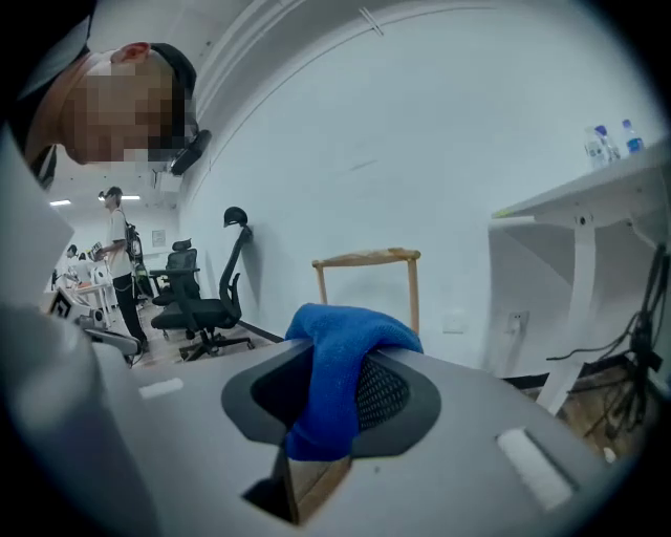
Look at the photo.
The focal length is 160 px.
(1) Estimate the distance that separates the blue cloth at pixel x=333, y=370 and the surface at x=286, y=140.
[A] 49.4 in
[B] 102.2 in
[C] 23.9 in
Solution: A
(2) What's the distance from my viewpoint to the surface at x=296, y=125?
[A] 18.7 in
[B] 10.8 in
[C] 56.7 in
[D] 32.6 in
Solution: D
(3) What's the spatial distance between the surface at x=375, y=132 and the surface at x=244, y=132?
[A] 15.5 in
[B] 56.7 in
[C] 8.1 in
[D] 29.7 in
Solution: B
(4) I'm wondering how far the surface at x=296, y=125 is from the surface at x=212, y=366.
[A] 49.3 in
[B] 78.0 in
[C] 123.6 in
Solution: A
